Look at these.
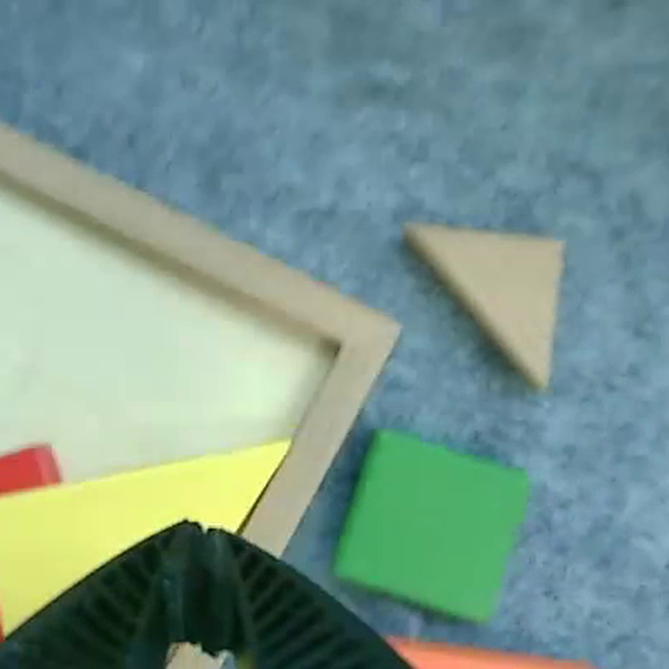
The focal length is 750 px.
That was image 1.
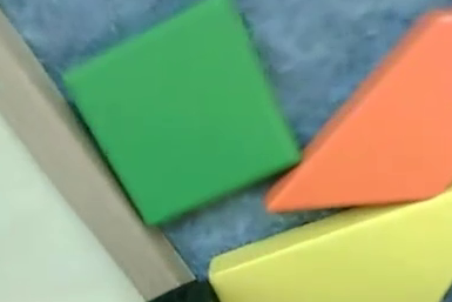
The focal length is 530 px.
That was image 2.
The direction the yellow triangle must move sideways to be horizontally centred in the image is left.
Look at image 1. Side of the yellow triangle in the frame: left.
